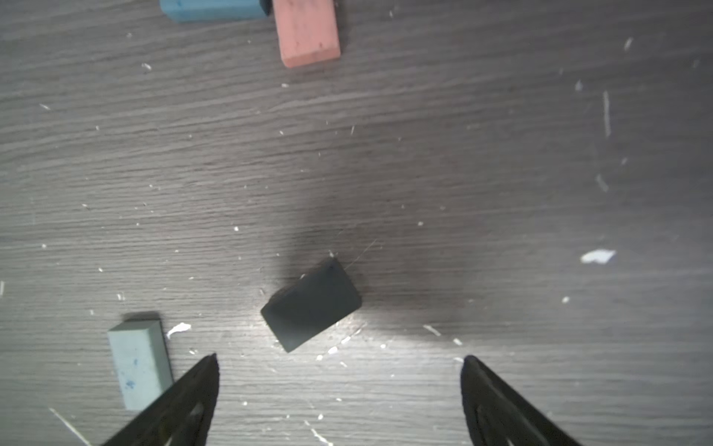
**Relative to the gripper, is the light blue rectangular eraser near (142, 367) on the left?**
yes

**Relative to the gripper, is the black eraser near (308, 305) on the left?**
yes

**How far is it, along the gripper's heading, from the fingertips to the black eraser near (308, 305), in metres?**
about 0.026 metres

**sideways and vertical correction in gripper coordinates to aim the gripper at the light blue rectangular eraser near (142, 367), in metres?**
left by 0.108 metres, down by 0.034 metres

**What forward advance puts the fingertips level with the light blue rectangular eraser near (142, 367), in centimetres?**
about 2.3 centimetres

